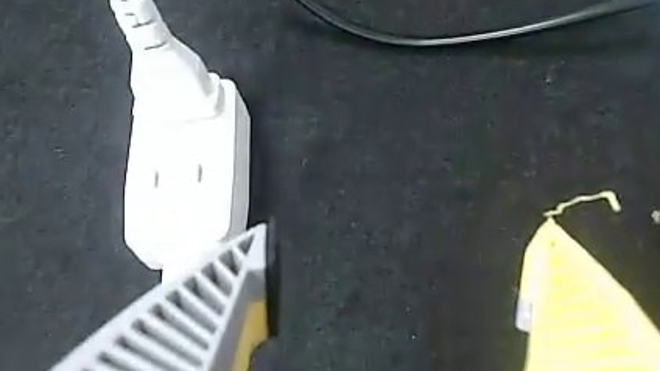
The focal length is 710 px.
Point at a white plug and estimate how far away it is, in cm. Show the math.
Location: (189, 150)
Edge pixels: (131, 133), (249, 126)
Span in pixels = sqrt((249 - 131)**2 + (133 - 126)**2) = 118 px
True span ~ 3.2 cm
Depth = focal length * true span / span in pixels = 710 * 3.2 / 118 = 19.3 cm
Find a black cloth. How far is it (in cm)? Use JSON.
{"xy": [410, 167], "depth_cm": 19.3}
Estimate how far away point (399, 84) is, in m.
0.206
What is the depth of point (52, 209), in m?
0.206
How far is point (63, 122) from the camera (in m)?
0.221
